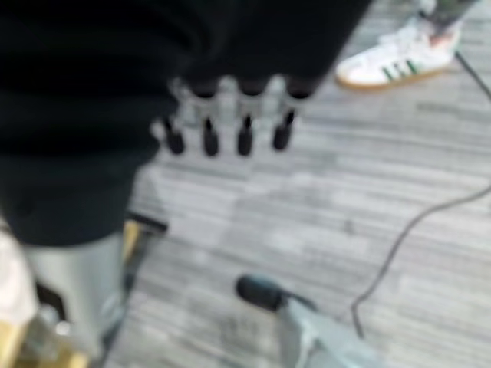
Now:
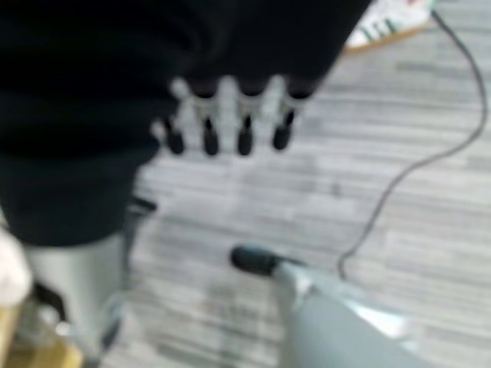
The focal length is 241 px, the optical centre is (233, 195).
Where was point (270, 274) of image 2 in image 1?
[275, 311]
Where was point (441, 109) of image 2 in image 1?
[463, 152]
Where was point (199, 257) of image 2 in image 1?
[205, 283]
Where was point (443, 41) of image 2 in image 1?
[466, 83]
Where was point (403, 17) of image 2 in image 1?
[425, 58]
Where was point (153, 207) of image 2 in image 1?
[164, 228]
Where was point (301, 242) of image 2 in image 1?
[309, 278]
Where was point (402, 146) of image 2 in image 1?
[420, 187]
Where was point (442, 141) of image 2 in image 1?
[463, 185]
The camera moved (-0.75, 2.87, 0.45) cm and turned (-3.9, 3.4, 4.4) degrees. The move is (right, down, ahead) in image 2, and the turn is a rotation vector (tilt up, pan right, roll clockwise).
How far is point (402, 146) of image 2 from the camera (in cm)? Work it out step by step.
Match in image 1: (420, 187)
Lens distortion: small
Corrected for the turn = (420, 187) rotated by (3.9, -3.4, -4.4) degrees = (397, 158)
Shift in y = 158 - 146 = 12 px
Pixels from centre = 158 - 195 = -37 px
Depth = (focal length * move down - pixels from centre * move ahead) / shift = (241 * 2.87 - (-37) * 0.45) / 12 = (691.67 - (-16.65)) / 12 = 708.32 / 12 = 59.0 cm
